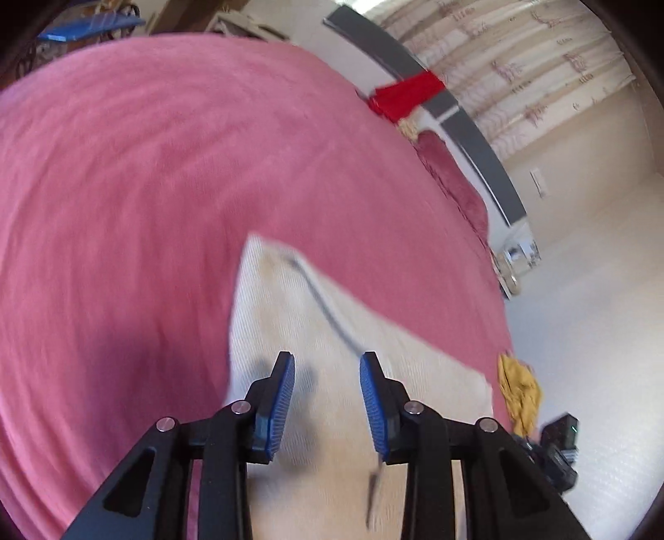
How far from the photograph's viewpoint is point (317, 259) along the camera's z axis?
11.04 inches

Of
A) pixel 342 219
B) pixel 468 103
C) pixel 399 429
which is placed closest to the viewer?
pixel 399 429

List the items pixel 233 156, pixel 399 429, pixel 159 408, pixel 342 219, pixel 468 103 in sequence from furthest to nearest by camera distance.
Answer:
pixel 468 103 > pixel 342 219 > pixel 233 156 > pixel 159 408 > pixel 399 429

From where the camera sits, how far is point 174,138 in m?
0.213

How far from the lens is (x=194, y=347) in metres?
0.156

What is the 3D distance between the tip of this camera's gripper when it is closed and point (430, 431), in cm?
7.3

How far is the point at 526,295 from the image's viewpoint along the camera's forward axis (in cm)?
161.8

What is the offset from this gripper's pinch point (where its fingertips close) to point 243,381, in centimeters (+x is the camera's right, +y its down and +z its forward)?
(-5.6, 2.9, 2.7)

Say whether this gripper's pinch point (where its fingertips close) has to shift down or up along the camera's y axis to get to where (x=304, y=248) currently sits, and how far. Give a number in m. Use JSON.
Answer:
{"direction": "up", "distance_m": 0.078}

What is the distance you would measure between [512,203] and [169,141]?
1969 mm

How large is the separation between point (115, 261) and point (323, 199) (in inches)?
10.80

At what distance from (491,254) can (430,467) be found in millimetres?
1710

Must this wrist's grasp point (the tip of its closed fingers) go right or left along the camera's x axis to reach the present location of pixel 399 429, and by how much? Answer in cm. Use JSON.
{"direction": "right", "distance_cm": 2.4}

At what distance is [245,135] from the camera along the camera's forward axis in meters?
0.293

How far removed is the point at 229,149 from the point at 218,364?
0.811 ft

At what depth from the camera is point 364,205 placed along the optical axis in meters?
0.416

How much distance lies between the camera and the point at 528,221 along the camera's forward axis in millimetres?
1510

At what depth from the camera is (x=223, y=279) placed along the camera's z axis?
0.193m

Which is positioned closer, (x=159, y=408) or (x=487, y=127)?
(x=159, y=408)

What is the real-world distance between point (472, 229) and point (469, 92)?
89.3 centimetres

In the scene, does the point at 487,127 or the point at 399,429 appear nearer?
the point at 399,429

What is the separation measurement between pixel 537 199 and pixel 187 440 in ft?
7.448

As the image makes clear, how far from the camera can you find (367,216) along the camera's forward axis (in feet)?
1.330

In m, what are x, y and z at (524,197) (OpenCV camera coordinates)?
(1.510, -0.691, 1.410)

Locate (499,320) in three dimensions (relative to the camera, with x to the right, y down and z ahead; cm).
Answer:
(68.6, 13.0, 83.4)

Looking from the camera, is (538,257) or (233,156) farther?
(538,257)

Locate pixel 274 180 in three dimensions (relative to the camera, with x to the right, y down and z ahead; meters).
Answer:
(-0.065, -0.133, 0.291)
